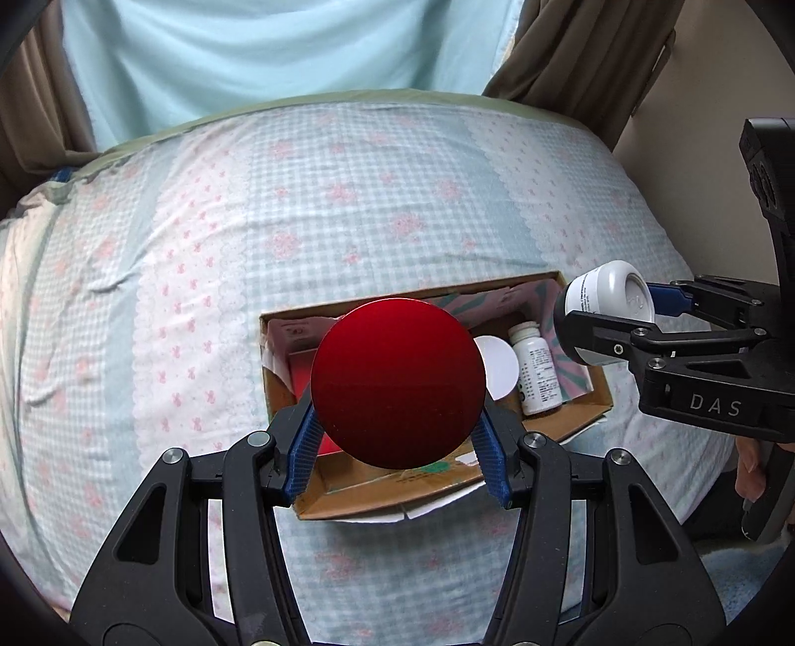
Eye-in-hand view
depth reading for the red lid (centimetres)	9
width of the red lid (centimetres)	5
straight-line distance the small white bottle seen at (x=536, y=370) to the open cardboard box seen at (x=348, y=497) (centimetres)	24
